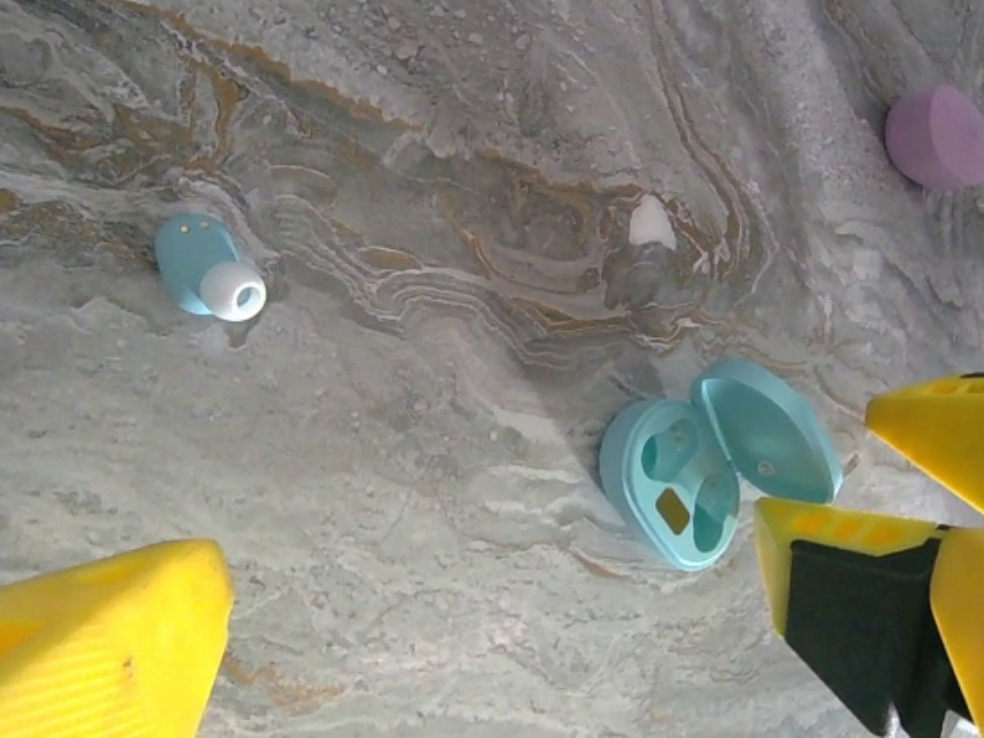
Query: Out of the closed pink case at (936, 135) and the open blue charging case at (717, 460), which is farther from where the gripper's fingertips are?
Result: The closed pink case.
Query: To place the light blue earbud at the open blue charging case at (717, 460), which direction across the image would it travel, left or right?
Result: Right.
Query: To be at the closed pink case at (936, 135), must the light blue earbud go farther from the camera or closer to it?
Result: Farther.
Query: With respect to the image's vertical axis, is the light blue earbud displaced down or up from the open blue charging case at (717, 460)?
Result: Up.
